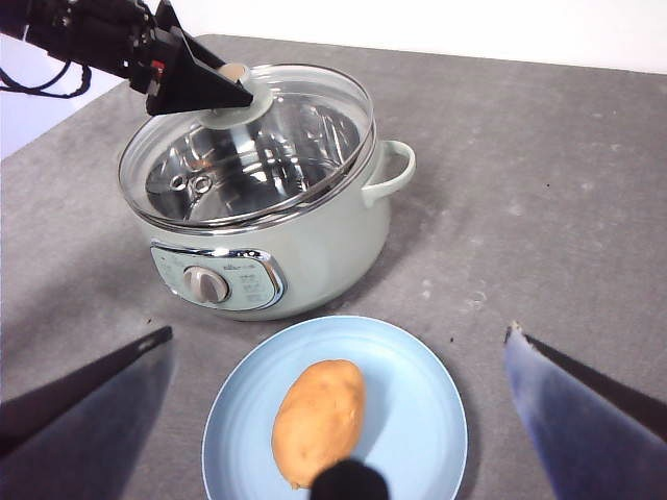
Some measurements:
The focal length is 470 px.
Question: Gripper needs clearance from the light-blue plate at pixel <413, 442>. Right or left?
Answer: left

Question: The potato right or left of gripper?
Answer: left

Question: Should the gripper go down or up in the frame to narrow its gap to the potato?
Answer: down

